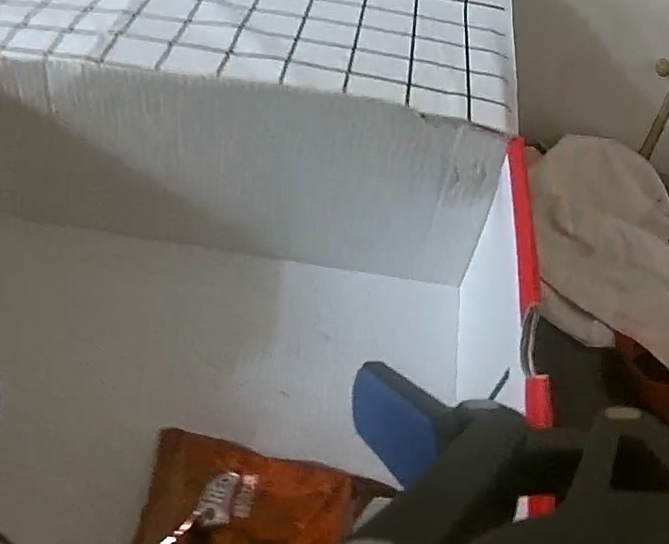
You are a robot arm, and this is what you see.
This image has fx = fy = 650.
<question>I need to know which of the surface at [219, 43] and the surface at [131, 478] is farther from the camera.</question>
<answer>the surface at [219, 43]</answer>
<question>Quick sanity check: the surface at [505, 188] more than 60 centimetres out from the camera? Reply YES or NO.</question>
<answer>NO</answer>
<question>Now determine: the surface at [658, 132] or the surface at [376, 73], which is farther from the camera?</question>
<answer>the surface at [658, 132]</answer>
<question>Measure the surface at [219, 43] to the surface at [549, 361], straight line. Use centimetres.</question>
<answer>48.0 centimetres</answer>
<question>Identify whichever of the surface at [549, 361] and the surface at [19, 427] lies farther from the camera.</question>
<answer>the surface at [549, 361]</answer>
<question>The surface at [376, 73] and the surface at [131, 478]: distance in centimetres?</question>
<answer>34.9 centimetres</answer>
